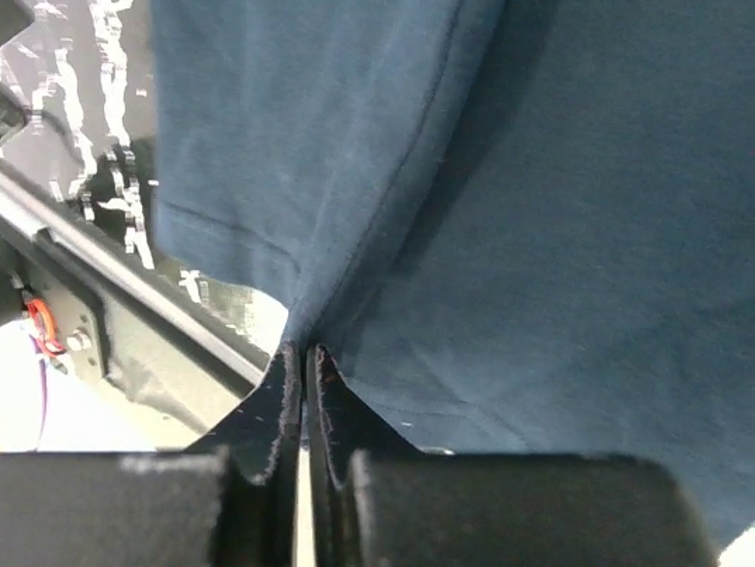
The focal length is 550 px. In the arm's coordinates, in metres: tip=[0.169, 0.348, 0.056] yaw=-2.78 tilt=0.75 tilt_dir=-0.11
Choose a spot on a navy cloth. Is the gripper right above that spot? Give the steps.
Navy cloth: pixel (488, 197)
Spot straight below the gripper: (394, 286)
Offset right in the image ≈ 0.026 m
Offset up in the image ≈ 0.038 m
Image right, in the arm's axes = (cos(yaw), sin(yaw)) = (cos(-2.78), sin(-2.78)) = (-0.935, -0.354)
Image up, in the arm's axes = (-sin(yaw), cos(yaw)) = (0.354, -0.935)
Move = offset right · image right + offset up · image up = 0.026 · (-0.935, -0.354) + 0.038 · (0.354, -0.935) = (-0.011, -0.045) m
Target = tip + move = (0.169, 0.348) + (-0.011, -0.045) = (0.158, 0.303) m
Distance to move = √((-0.011)² + (-0.045)²) = 0.046 m
Lined up (within 0.02 m)? 0.046 ≥ 0.02, so no
